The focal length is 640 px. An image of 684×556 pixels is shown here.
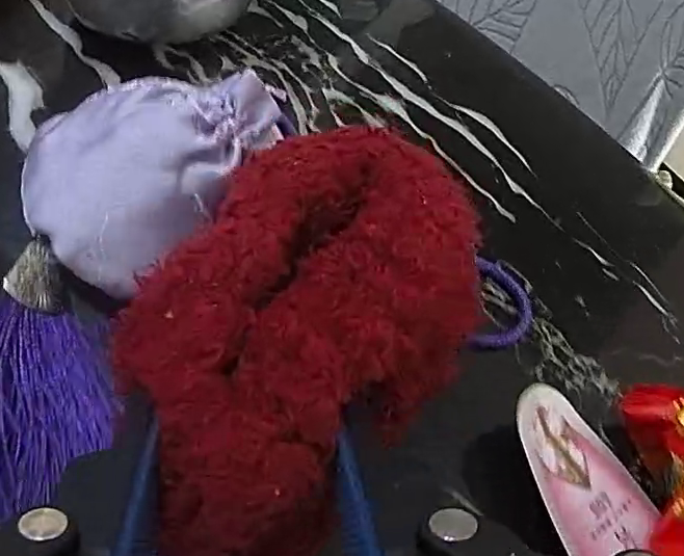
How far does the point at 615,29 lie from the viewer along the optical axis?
43.8 centimetres

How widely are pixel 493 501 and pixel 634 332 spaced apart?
3.39 inches

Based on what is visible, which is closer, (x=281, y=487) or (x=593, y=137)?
(x=281, y=487)

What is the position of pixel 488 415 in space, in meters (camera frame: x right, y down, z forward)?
(0.041, 0.038, 0.171)

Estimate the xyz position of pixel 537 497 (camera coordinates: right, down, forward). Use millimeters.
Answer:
(54, 59, 160)

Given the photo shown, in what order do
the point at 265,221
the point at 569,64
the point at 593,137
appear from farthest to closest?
1. the point at 569,64
2. the point at 593,137
3. the point at 265,221

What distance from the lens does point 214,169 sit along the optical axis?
157 mm

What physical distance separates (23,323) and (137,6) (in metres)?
0.12

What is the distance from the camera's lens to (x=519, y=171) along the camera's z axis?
0.23 m

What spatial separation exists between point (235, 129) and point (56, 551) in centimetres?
12.5

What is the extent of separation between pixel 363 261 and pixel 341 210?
1.5 cm

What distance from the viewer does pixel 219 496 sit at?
0.10 meters

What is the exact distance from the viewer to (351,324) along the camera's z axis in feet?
0.38

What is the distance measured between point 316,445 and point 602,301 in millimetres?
140

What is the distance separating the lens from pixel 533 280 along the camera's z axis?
204 mm

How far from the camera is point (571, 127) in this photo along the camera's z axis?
0.868 feet

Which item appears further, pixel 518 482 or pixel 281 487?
pixel 518 482

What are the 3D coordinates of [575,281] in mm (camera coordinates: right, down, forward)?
(81, 2, 209)

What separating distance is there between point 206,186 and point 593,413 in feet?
0.43

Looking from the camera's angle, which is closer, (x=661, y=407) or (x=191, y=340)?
(x=191, y=340)

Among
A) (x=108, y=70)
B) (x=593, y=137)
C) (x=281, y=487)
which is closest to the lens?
(x=281, y=487)

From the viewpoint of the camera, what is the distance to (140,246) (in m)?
0.15

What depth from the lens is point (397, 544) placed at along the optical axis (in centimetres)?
8.2
